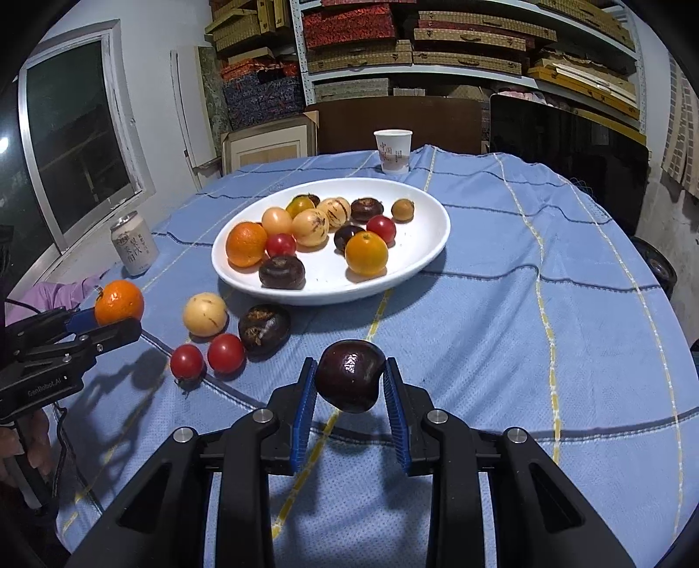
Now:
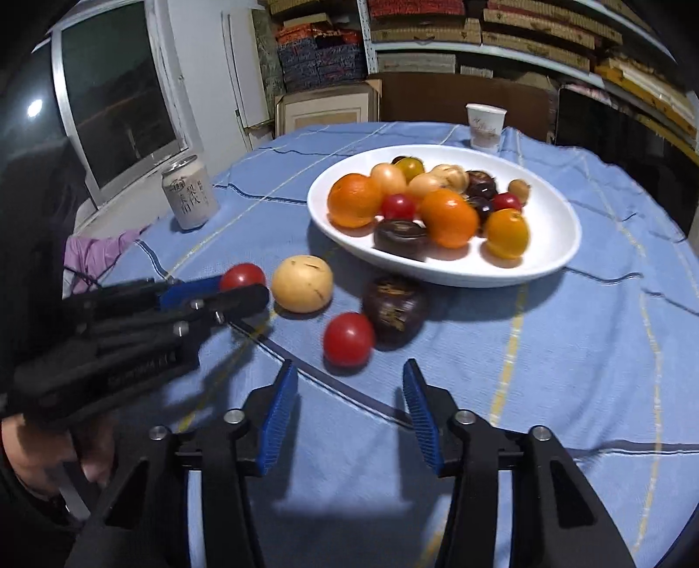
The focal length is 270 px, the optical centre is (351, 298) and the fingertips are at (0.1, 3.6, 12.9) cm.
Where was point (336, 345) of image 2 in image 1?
[214, 358]
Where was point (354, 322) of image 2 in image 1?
[227, 341]
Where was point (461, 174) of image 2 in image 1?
[342, 205]
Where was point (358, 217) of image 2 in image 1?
[248, 258]
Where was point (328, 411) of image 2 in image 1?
[215, 406]
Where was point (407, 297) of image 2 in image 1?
[267, 319]
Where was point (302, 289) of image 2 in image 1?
[201, 319]
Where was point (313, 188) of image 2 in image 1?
[219, 235]
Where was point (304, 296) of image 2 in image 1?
[202, 324]
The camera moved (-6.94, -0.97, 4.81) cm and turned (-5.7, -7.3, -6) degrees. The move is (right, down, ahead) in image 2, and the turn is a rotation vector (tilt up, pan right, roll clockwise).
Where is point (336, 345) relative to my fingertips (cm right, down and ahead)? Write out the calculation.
Match in image 1: (214, 358)
Lens distortion: too large to triangulate
Depth ≈ 13.9 cm
Right of the camera = (x - centre x) × depth / focal length = (336 - 351) × 13.9 / 270 = -0.8 cm
Down from the camera = (y - centre y) × depth / focal length = (345 - 298) × 13.9 / 270 = 2.4 cm
From the fingertips = (right, down, depth) - fingertips = (-0.8, 2.4, 13.9) - (0.1, 3.6, 12.9) = (-0.9, -1.2, 1.0) cm
If I closed now, would that point be between the fingertips? maybe
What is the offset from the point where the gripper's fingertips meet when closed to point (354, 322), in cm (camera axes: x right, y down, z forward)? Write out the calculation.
Match in image 1: (227, 341)
Lens distortion: too large to triangulate
Depth ≈ 14.5 cm
Right of the camera = (x - centre x) × depth / focal length = (354 - 351) × 14.5 / 270 = 0.2 cm
Down from the camera = (y - centre y) × depth / focal length = (322 - 298) × 14.5 / 270 = 1.3 cm
From the fingertips = (right, down, depth) - fingertips = (0.2, 1.3, 14.5) - (0.1, 3.6, 12.9) = (0.1, -2.3, 1.6) cm
If I closed now, would that point be between the fingertips? no
